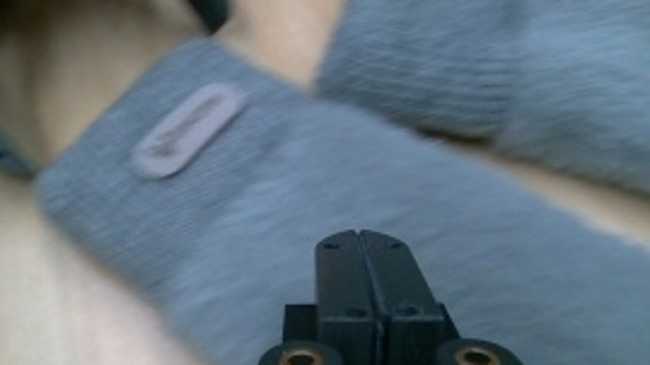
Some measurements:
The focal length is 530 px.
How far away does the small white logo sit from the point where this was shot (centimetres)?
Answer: 17.3 centimetres.
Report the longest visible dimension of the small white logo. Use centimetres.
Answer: 4.3 centimetres.
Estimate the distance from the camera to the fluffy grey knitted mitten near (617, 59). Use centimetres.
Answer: 15.9 centimetres.
